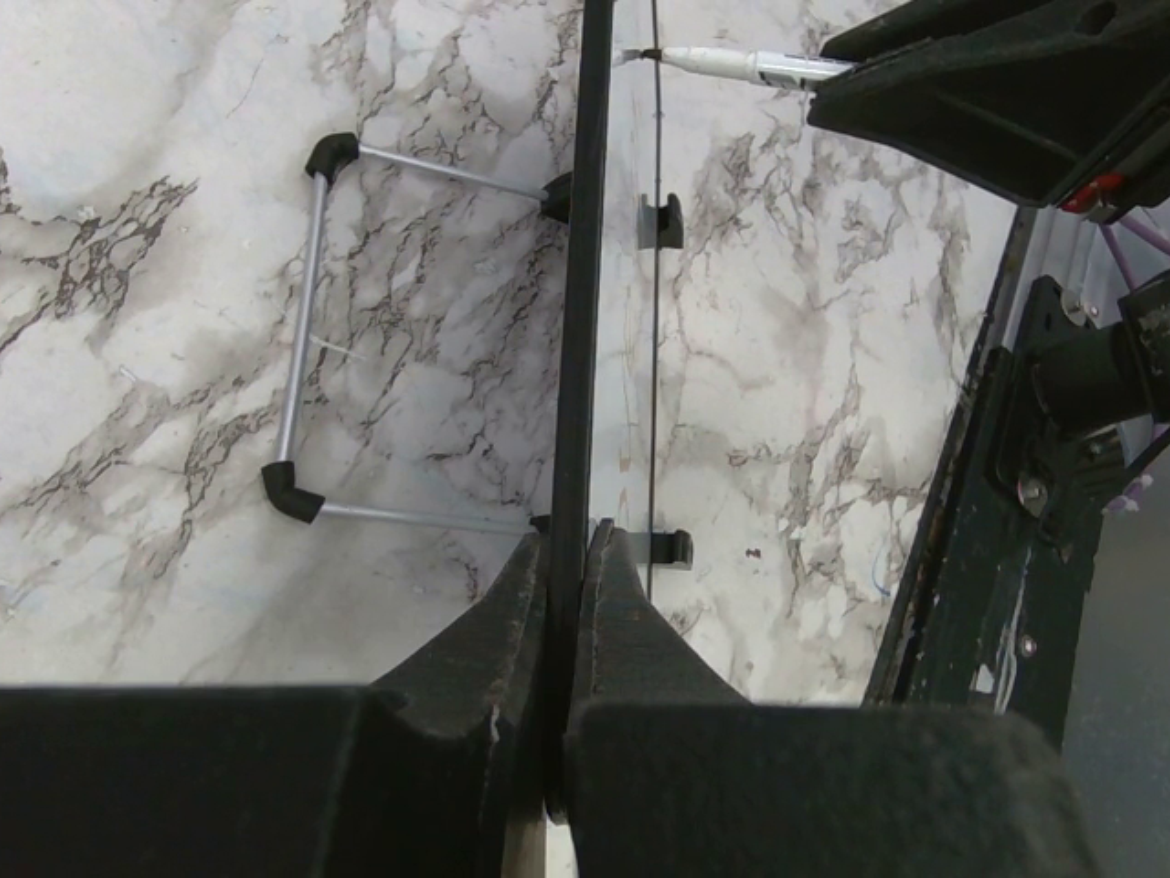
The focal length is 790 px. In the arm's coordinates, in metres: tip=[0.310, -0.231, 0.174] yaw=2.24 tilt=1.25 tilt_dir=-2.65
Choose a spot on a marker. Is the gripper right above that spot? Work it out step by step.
Marker: pixel (770, 68)
Spot straight below the gripper: (373, 630)
Gap right in the image ≈ 0.072 m
Gap up in the image ≈ 0.161 m
Image right, in the arm's axes = (cos(yaw), sin(yaw)) = (cos(2.24), sin(2.24)) = (-0.620, 0.784)
Image up, in the arm's axes = (-sin(yaw), cos(yaw)) = (-0.784, -0.620)
Move = gap right * image right + gap up * image up = 0.072 * (-0.620, 0.784) + 0.161 * (-0.784, -0.620) = (-0.171, -0.043) m
Target = tip + move = (0.310, -0.231) + (-0.171, -0.043) = (0.139, -0.274) m
Distance to move = sqrt((-0.171)^2 + (-0.043)^2) = 0.176 m
Lined up (within 0.02 m)? 0.176 >= 0.02, so no
